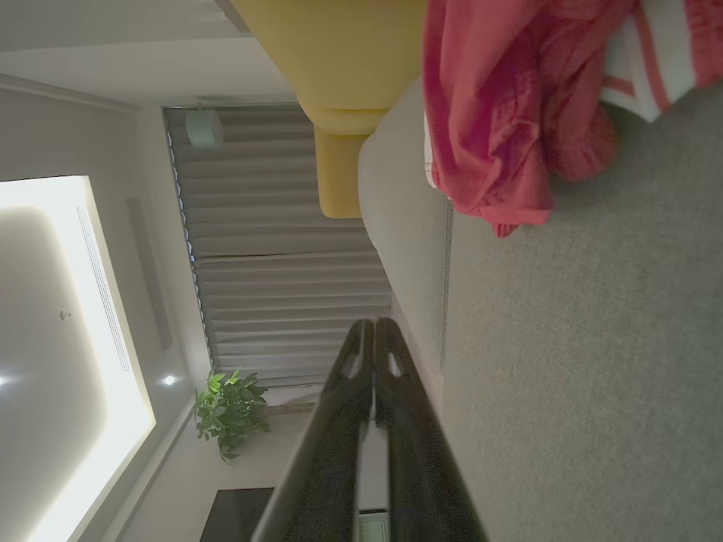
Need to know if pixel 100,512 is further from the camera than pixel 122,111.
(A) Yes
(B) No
B

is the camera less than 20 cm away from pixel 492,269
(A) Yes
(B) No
B

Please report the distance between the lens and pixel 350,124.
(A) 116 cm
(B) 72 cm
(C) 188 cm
C

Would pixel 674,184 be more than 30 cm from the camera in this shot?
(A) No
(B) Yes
A

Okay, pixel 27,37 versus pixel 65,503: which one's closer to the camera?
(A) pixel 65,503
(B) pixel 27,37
B

